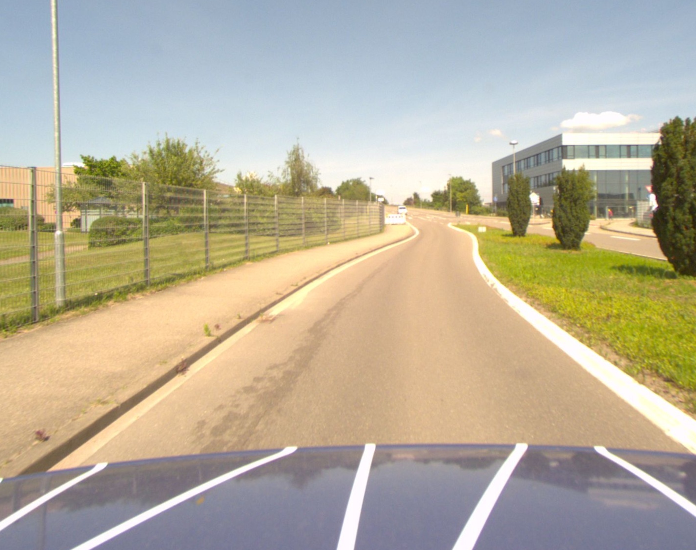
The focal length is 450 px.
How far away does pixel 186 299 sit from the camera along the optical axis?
8781mm

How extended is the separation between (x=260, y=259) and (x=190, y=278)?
4362 mm

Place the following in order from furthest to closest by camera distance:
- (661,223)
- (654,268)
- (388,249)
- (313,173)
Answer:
(313,173) → (388,249) → (654,268) → (661,223)

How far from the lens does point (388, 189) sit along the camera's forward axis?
46.8m

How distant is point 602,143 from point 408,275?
75.9 meters

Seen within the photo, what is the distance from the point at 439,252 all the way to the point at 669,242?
1073cm

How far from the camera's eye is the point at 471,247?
20.9 meters

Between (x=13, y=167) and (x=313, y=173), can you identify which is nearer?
(x=313, y=173)

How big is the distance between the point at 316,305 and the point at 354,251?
9630mm

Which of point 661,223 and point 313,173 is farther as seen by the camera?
point 313,173

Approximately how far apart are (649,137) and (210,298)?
8616cm

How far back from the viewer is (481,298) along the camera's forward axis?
8.95m

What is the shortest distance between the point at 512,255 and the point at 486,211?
64.9 metres

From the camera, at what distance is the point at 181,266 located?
12321 millimetres

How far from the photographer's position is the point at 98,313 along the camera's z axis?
7.37 metres

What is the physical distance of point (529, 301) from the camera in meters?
7.89

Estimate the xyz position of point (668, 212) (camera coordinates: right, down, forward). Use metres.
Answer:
(6.12, -1.18, 8.12)

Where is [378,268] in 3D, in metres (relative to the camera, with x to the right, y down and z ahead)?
(1.03, -0.25, 14.22)

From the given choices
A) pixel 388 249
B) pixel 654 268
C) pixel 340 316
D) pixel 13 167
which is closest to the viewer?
pixel 340 316

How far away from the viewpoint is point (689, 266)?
818 centimetres

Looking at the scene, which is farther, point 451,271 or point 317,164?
point 317,164

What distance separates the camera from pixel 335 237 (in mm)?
24639

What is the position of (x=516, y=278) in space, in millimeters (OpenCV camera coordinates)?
(4015, 61, 10462)
